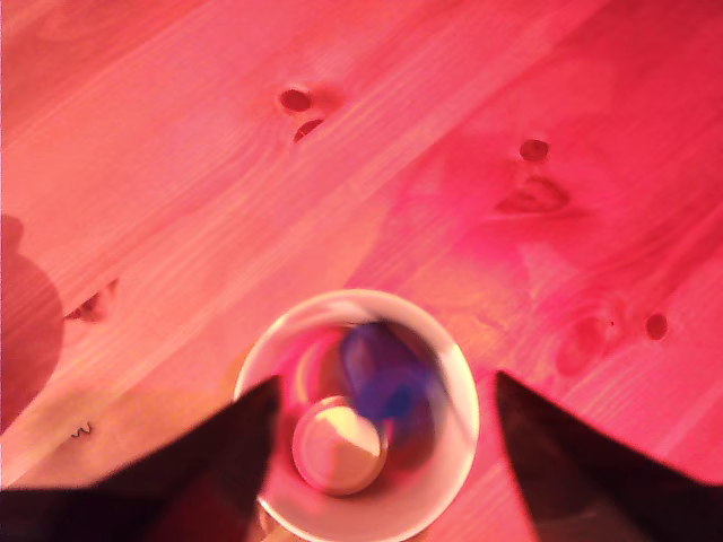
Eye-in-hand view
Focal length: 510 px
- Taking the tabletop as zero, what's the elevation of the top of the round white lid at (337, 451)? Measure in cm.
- It reaches 5.0 cm.
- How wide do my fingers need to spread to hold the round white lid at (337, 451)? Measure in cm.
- Looks like 3.5 cm.
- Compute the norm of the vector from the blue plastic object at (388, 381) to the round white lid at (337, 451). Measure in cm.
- Just about 3.4 cm.
